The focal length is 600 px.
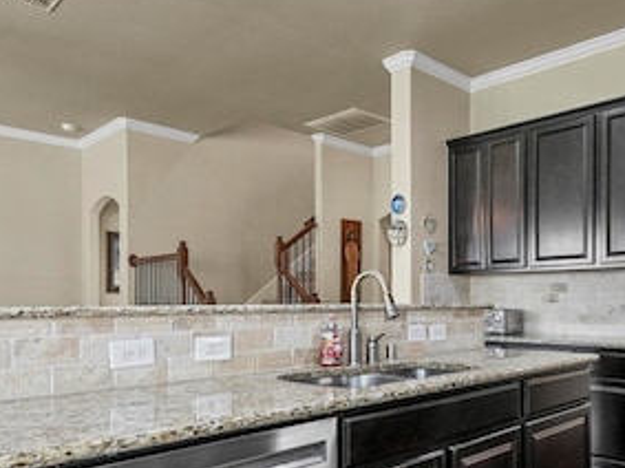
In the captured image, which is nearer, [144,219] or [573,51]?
[573,51]

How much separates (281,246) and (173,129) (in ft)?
5.63

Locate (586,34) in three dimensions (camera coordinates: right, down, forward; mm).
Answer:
(1912, -1380, 4053)

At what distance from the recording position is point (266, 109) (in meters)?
6.14

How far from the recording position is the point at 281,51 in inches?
187

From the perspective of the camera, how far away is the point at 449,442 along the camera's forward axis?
189 centimetres

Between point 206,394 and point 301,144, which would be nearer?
point 206,394

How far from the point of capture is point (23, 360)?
5.67ft

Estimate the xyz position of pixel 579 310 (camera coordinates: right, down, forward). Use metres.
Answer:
(1.96, 0.55, 4.08)

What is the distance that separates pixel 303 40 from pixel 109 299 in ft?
14.0

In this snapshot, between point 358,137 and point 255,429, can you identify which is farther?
point 358,137

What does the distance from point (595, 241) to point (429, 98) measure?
1.74 meters

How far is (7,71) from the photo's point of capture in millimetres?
5584

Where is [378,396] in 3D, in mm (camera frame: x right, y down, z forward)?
(195, 468, 1671)

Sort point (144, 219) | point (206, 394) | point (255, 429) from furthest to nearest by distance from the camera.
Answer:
1. point (144, 219)
2. point (206, 394)
3. point (255, 429)

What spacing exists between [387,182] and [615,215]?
389cm

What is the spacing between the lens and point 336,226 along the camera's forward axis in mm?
7055

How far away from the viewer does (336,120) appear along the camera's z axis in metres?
6.25

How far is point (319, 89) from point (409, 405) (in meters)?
4.10

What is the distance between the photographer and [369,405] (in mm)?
1653

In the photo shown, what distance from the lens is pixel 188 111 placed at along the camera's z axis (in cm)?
643

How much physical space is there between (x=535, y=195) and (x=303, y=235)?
3557 millimetres

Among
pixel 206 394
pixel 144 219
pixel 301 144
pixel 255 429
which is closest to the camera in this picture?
pixel 255 429
